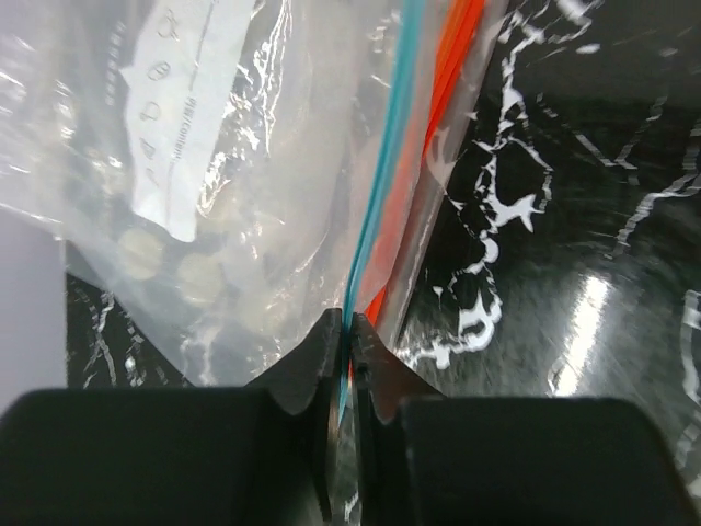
1. what depth is the spot at pixel (x=564, y=232) at
17.0 centimetres
2. Distance of the spot at pixel (x=329, y=227) from camera < 14 centimetres?
no
3. Estimate the distance between the camera and the spot at pixel (x=588, y=111).
15.9 centimetres
4. What's the straight distance from the spot at pixel (x=608, y=107) over to the spot at pixel (x=163, y=146)?
20.1 centimetres
5. From this vantage point, how far off is the spot at pixel (x=192, y=64)?
20.2 centimetres
6. Depth-wise, the spot at pixel (x=163, y=146) or the spot at pixel (x=608, y=107): which comes first?
the spot at pixel (x=608, y=107)
7. How far away does the spot at pixel (x=16, y=196) sit from the point where this was shot?
26.3 centimetres
8. Give an estimate of the distance between the spot at pixel (x=564, y=232) and the spot at pixel (x=192, y=64).
18.4 centimetres
